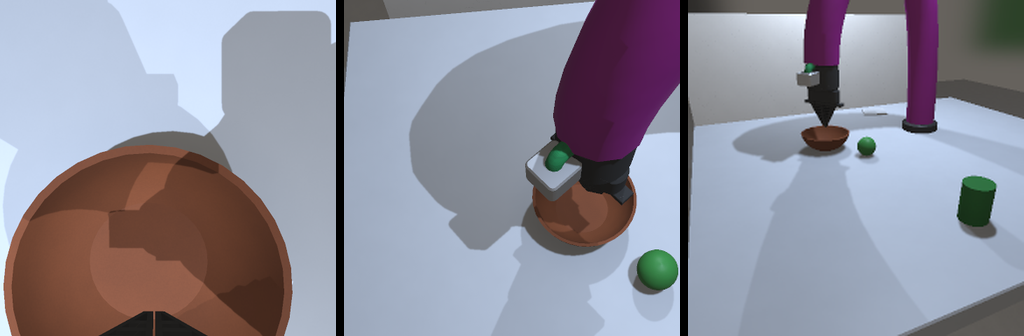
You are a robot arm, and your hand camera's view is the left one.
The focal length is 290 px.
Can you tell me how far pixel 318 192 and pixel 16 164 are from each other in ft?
0.477

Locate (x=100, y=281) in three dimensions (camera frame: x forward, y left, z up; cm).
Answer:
(13.6, 3.2, -5.3)

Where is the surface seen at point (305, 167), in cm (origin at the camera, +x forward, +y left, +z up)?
(14.5, -6.5, 0.0)

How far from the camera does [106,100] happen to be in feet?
0.456

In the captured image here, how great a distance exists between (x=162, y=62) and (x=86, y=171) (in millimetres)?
67

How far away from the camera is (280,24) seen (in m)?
0.143

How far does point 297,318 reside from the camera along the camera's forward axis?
0.146m

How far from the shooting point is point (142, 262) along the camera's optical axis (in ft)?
0.450

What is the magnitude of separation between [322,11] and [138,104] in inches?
3.82

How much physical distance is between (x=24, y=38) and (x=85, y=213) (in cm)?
8.8

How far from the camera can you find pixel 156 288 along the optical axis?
138mm

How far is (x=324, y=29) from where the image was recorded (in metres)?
0.144

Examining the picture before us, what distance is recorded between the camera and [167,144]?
14.1 cm

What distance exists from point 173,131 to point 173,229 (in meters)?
0.046

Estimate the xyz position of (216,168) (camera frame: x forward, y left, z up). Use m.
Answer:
(0.107, -0.017, 0.000)

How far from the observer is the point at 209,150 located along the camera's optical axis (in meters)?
0.142

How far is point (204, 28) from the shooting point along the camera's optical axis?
14.1cm
